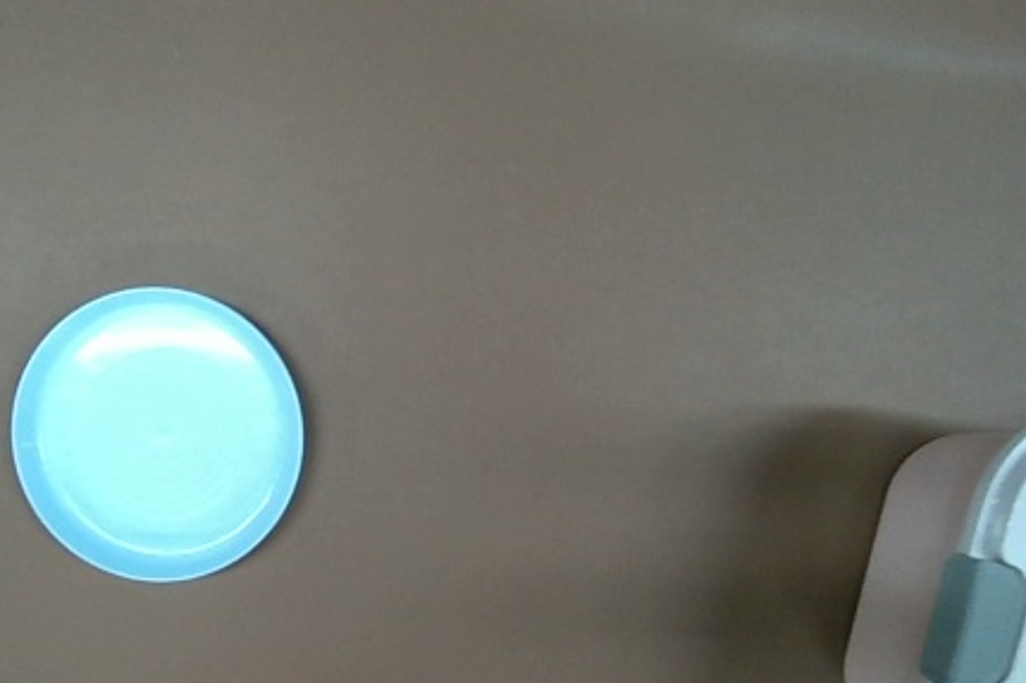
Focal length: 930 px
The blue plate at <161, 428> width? about 0.185 m
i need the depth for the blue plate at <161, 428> about 0.593 m
